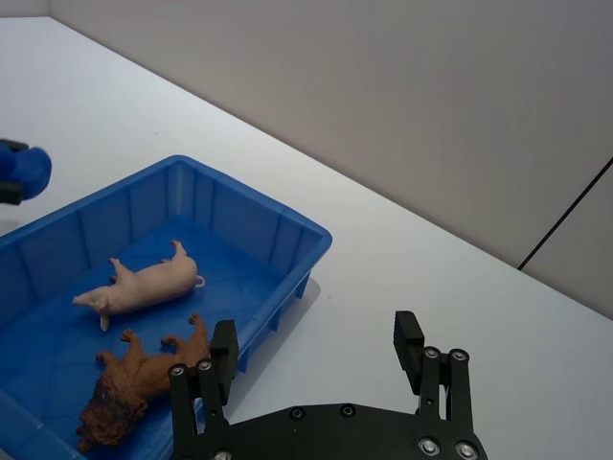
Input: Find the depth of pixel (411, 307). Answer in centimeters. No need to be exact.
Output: The depth of pixel (411, 307) is 39 centimeters.
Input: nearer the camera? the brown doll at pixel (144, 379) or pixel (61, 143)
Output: Looking at the brown doll at pixel (144, 379) and pixel (61, 143), what sits nearer the lens is the brown doll at pixel (144, 379).
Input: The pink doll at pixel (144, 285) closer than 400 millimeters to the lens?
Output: Yep.
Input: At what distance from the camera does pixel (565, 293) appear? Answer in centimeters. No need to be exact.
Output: The z-distance from the camera to pixel (565, 293) is 47 centimeters.
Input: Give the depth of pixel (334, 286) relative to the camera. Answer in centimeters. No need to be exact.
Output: The distance from the camera to pixel (334, 286) is 39 centimeters.
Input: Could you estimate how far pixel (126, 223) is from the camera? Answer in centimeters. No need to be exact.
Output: The estimated depth of pixel (126, 223) from the camera is 34 centimeters.
